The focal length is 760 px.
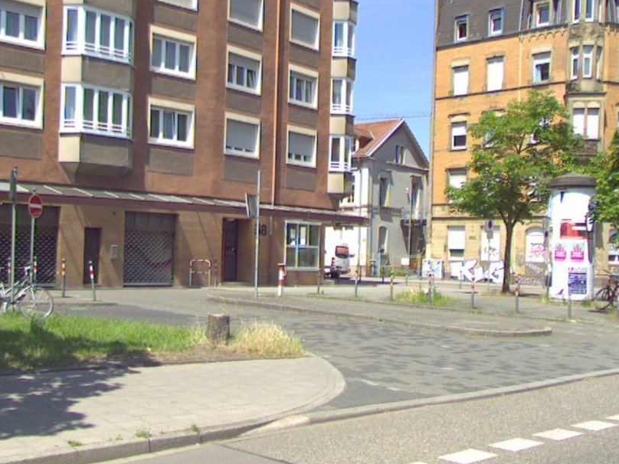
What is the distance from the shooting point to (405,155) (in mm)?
58915

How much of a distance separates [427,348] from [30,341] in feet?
21.8

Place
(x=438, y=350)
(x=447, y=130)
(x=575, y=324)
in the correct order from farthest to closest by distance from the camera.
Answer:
1. (x=447, y=130)
2. (x=575, y=324)
3. (x=438, y=350)

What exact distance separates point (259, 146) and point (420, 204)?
29.4 m

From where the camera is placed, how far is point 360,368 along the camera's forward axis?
10617 mm

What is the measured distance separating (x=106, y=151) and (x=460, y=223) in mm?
29472

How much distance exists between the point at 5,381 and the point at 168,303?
13.2m

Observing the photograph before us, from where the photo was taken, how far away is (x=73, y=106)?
26211mm

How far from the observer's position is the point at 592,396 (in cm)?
915

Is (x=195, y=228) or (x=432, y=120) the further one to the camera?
(x=432, y=120)

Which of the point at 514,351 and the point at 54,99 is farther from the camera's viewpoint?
the point at 54,99

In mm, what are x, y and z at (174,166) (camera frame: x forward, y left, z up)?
(29614, 5352, 2488)

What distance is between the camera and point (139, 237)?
31.6 meters

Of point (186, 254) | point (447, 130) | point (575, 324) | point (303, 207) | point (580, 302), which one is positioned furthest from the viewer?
point (447, 130)

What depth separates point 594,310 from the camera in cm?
2243

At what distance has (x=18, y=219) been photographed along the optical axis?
84.1 ft

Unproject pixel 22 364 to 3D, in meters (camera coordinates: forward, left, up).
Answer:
(8.63, 3.38, -1.51)

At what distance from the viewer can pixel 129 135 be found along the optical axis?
92.4 ft

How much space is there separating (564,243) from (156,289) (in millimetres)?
13755

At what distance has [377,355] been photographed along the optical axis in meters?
11.9

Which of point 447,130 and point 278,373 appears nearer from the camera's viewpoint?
point 278,373

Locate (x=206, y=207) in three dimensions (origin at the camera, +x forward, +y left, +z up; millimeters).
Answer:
(28757, 3959, 920)

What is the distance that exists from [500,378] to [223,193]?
72.8 feet
